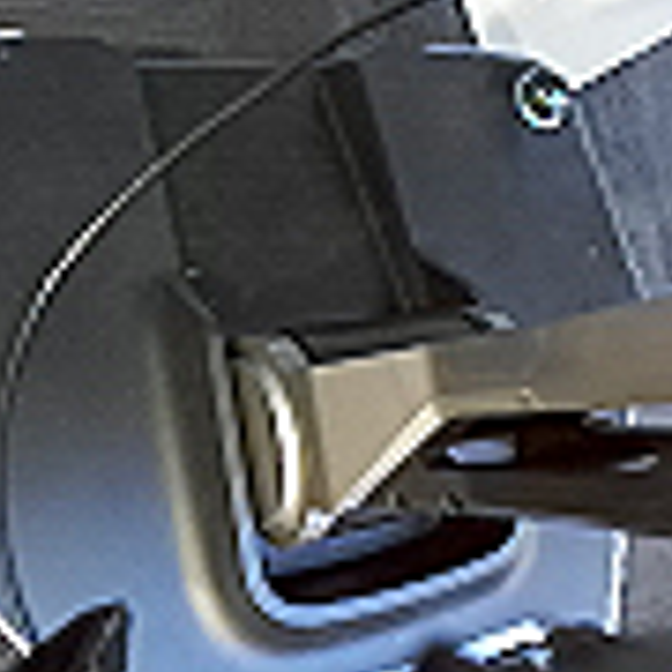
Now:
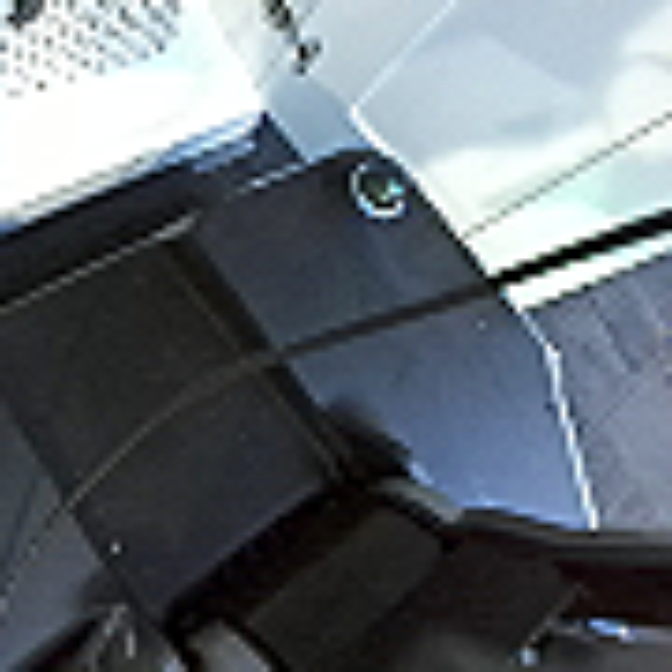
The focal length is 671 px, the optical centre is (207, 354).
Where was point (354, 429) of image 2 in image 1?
[439, 268]
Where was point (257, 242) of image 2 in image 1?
[412, 92]
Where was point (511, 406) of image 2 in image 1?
hidden
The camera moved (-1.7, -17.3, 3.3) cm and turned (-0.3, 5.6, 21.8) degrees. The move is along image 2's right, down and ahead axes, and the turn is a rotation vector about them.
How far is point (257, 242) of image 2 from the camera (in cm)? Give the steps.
In image 1: (412, 92)
Lens distortion: small
Without the rotation = (412, 92) rotated by (0.3, -5.6, -21.8) degrees = (234, 48)
Parallax in y = 48 - 242 = -194 px
Pixels from centre = 48 - 354 = -306 px
Depth = (focal length · move down - pixels from centre · move ahead) / parallax = (671 · (-17.3) - (-306) · 3.3) / (-194) = (-11608.3 - (-1009.8)) / (-194) = -10598.5 / (-194) = 54.6 cm
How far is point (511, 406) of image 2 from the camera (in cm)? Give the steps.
In image 1: hidden, so can't triangulate
Estimated depth ≈ 55.6 cm
